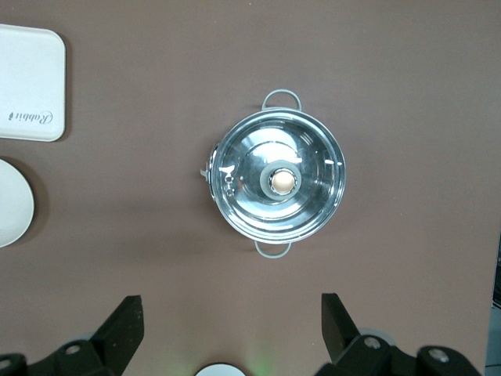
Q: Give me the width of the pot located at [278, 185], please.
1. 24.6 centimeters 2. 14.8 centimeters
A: 1.
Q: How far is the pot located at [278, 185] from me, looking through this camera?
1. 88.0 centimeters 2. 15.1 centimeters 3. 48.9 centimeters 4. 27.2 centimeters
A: 3.
